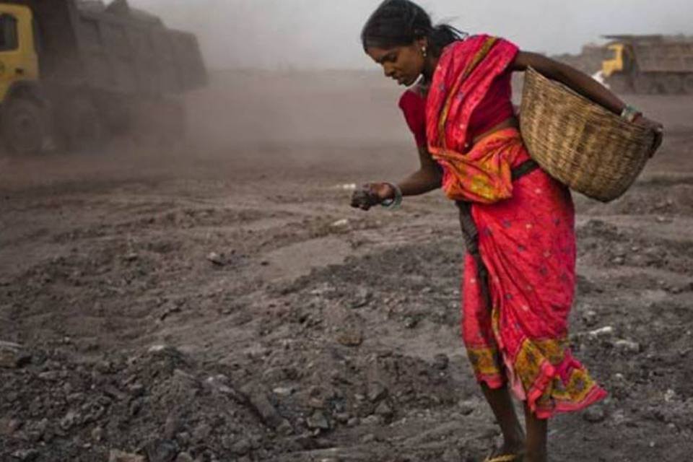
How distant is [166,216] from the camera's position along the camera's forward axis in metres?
7.82

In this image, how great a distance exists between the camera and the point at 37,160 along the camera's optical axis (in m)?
12.5

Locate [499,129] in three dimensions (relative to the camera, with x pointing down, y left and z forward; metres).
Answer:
(-0.30, -0.46, 2.63)

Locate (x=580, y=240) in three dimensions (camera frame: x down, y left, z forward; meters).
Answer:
(0.07, -1.74, 6.53)

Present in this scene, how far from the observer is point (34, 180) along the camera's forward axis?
35.3ft

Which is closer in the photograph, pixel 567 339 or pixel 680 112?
pixel 567 339

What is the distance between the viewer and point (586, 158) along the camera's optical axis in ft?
8.18

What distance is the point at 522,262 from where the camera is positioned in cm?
261

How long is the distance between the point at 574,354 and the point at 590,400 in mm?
1628

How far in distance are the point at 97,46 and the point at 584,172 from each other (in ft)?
43.6

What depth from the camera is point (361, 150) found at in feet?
49.8

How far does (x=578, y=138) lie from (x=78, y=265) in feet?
14.7

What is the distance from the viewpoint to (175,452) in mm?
3213

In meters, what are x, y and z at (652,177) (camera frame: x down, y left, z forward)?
(-0.59, -3.43, 9.83)

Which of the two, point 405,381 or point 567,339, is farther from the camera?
point 405,381

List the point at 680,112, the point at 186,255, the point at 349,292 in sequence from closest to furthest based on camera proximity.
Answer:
the point at 349,292 < the point at 186,255 < the point at 680,112

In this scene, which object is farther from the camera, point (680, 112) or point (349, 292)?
point (680, 112)

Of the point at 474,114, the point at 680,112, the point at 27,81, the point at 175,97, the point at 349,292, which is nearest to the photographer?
the point at 474,114

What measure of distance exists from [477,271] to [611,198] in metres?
0.47

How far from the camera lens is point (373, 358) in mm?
4066

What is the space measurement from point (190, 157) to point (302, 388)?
9.98 metres

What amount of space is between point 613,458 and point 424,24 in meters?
1.71

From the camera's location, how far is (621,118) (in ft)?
8.02
